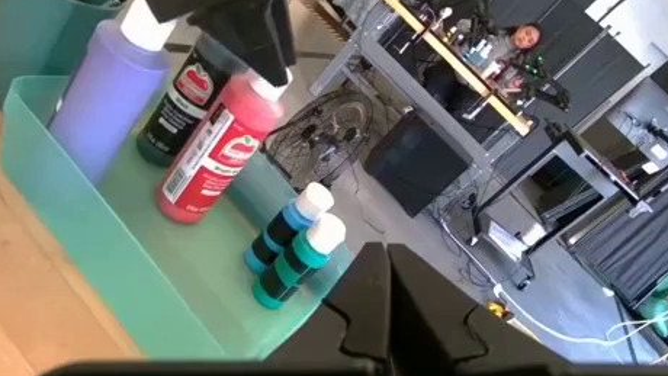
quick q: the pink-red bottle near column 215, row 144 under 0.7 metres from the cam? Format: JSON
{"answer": true}
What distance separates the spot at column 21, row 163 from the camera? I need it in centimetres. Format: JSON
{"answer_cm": 33}
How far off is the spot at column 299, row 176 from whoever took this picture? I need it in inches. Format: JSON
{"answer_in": 76}
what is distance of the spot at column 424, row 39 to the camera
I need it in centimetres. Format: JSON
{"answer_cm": 293}
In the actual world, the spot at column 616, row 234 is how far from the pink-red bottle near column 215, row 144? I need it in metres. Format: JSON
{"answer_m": 5.30}
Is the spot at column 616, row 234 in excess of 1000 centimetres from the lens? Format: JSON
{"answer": false}
